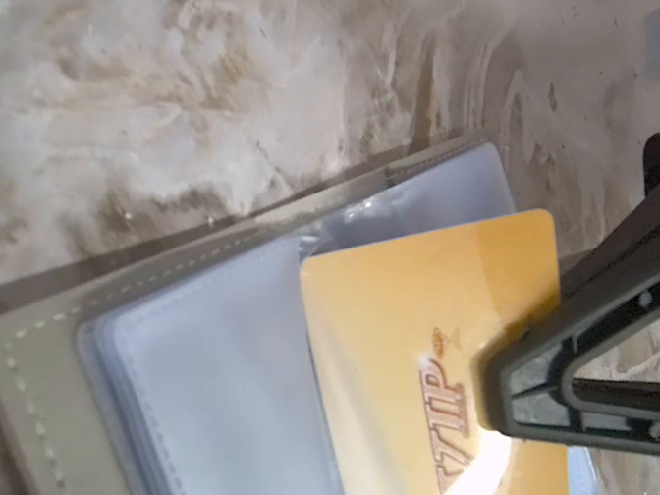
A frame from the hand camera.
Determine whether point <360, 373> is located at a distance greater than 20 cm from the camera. No.
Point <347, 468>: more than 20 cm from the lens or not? No.
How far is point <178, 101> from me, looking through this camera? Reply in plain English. About 11.9 cm from the camera.
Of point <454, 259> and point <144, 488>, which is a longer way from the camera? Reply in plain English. It's point <454, 259>.
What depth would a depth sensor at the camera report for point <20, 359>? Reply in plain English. About 8.1 cm from the camera.
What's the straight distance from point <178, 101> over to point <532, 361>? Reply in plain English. Roughly 8.1 cm in a straight line.
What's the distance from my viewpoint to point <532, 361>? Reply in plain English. 13.4 cm, roughly.
